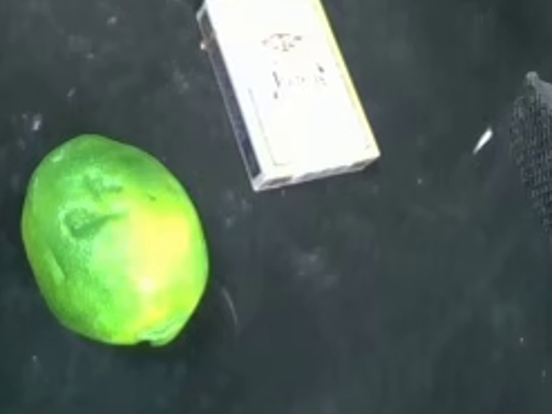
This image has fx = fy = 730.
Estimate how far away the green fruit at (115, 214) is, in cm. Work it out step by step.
Actual size ~ 7.2 cm
Edge pixels: (115, 142), (115, 343)
Size in pixels = 343 - 142 = 201 px
Depth = focal length * actual size / size in pixels = 730 * 7.2 / 201 = 26.1 cm
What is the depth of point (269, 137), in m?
0.332
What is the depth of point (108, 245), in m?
0.245
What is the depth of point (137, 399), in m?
0.284
